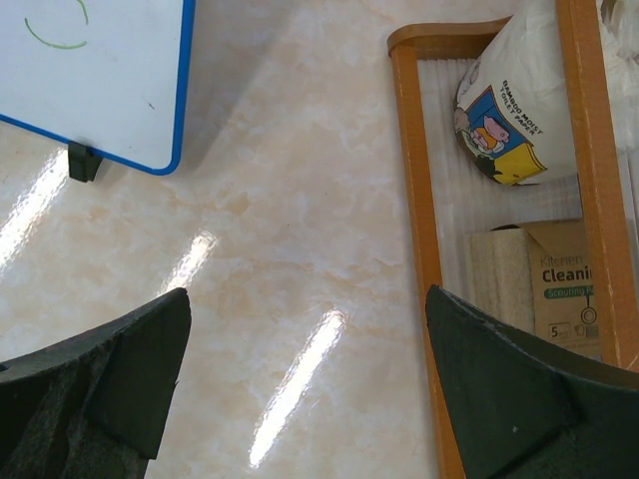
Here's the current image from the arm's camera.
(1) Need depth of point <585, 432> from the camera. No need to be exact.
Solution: Its depth is about 6 cm.
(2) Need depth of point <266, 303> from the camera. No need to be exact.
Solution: Its depth is about 33 cm.
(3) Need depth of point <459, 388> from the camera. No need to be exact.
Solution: Its depth is about 11 cm.
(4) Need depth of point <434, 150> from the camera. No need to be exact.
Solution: Its depth is about 35 cm.
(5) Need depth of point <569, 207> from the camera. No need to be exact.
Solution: Its depth is about 36 cm.
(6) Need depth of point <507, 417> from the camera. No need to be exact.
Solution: Its depth is about 9 cm.
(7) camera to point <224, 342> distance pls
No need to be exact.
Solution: Roughly 32 cm.
